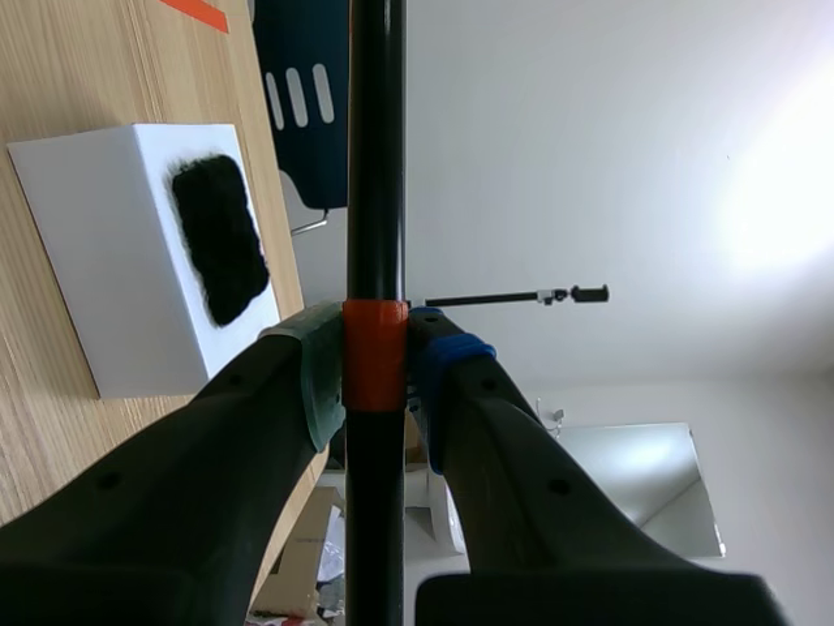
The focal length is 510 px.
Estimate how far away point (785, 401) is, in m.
2.60
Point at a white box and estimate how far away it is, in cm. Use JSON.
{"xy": [94, 185], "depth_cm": 26.6}
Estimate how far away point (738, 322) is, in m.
2.25
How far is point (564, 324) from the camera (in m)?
2.22
